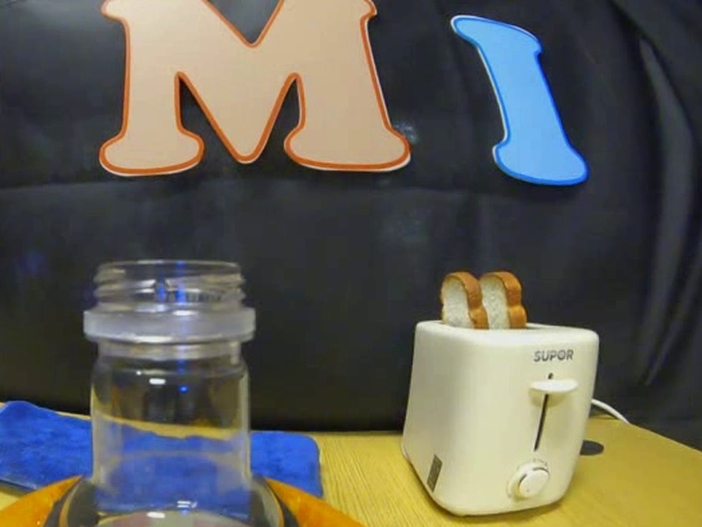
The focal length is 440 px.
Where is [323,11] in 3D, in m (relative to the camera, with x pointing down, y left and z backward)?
(-0.376, -0.003, -0.484)

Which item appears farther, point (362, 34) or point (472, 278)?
point (362, 34)

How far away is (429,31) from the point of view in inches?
20.32

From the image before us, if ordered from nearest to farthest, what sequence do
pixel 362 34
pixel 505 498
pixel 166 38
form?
pixel 505 498
pixel 166 38
pixel 362 34

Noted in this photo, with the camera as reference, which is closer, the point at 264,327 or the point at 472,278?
the point at 472,278

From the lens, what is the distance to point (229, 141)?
453mm

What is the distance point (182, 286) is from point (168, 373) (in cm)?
2.3

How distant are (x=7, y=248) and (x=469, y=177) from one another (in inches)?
23.68

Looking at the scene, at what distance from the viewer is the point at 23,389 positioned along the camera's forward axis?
0.43 m

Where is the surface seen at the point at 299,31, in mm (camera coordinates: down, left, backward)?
(-333, 34, -475)

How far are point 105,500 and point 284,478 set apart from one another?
251mm

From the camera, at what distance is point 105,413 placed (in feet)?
0.27

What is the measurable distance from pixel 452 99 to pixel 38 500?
58.1 centimetres

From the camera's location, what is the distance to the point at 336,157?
47.7 cm

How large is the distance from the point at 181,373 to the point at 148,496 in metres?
0.04

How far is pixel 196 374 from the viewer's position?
0.290 ft

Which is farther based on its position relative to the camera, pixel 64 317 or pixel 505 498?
pixel 64 317

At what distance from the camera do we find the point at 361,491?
34.6 cm

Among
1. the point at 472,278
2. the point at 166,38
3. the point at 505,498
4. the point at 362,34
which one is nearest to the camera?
the point at 505,498

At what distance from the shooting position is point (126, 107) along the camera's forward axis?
43.0 centimetres

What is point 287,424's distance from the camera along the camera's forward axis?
48.4 centimetres

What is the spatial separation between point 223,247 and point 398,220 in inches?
8.00

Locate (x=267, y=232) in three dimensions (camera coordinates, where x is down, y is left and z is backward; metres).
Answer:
(-0.039, 0.091, -0.465)
